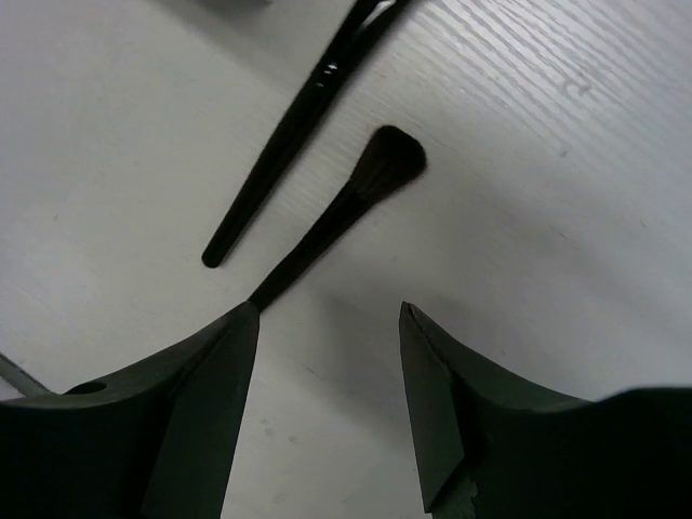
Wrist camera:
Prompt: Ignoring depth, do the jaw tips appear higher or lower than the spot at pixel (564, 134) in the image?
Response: lower

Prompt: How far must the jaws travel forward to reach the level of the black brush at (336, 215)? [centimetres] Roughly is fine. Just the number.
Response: 6

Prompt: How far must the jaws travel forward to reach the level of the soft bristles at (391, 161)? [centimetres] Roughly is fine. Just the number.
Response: 6

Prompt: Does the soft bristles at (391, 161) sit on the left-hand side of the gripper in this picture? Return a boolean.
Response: false

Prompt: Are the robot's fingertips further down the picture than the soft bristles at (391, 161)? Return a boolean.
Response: true

